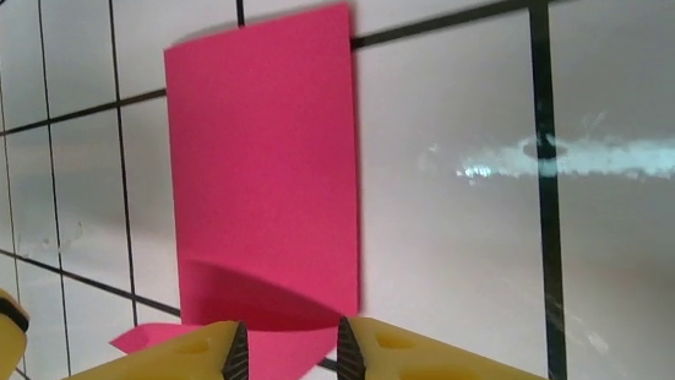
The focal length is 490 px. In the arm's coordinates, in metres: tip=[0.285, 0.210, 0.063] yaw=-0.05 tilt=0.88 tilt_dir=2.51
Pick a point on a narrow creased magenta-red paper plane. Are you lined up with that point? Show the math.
Narrow creased magenta-red paper plane: at (262, 123)
Spot straight below the gripper: (433, 287)
Error right in the image ≈ -0.062 m
Error up in the image ≈ 0.047 m
Image right, in the arm's axes = (cos(yaw), sin(yaw)) = (cos(-0.05), sin(-0.05)) = (0.999, -0.050)
Image up, in the arm's axes = (-sin(yaw), cos(yaw)) = (0.050, 0.999)
Move = error right × image right + error up × image up = -0.062 × (0.999, -0.050) + 0.047 × (0.050, 0.999) = (-0.060, 0.050) m
Target = tip + move = (0.285, 0.210) + (-0.060, 0.050) = (0.225, 0.260) m
Distance to move = √((-0.060)² + 0.050²) = 0.078 m
Lined up (within 0.02 m)? 0.078 ≥ 0.02, so no
